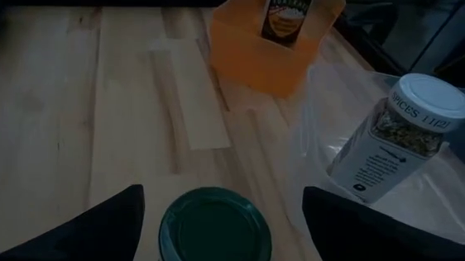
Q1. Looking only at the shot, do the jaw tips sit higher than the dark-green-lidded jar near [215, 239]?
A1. Yes

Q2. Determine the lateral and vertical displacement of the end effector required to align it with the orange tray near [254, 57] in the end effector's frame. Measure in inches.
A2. Right: 1.9 in and up: 1.9 in

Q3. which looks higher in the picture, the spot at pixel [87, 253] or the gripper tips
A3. The gripper tips

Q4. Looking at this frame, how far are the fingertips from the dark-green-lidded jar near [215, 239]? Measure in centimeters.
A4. Roughly 1.8 cm

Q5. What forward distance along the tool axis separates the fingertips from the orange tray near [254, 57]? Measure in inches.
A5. Roughly 9.1 in

